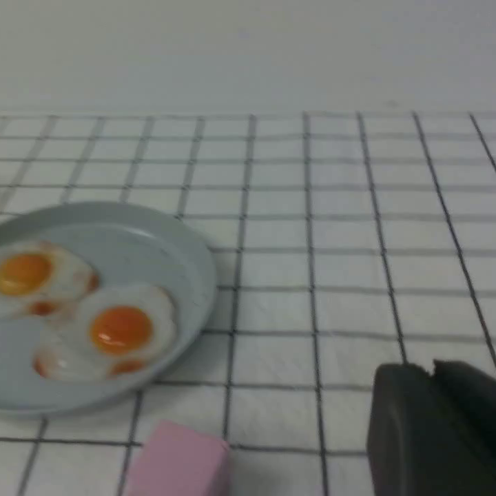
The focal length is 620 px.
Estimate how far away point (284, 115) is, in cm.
57.6
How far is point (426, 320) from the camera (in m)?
0.370
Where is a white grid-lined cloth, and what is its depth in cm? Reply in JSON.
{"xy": [398, 226], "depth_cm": 44.1}
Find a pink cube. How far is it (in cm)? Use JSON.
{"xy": [180, 466], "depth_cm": 27.0}
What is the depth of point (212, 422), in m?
0.325
